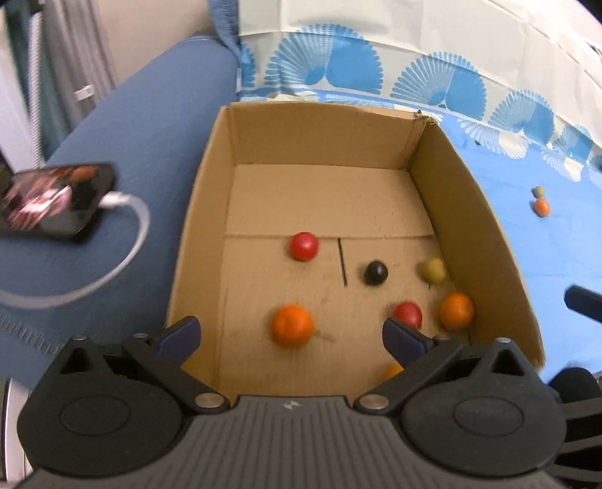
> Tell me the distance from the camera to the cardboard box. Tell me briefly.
About 0.384 meters from the camera.
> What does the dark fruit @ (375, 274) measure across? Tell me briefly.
That'd be about 0.026 meters.
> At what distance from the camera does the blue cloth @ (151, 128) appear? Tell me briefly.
Around 0.259 meters.
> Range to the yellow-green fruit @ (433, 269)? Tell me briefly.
I'd estimate 0.283 meters.
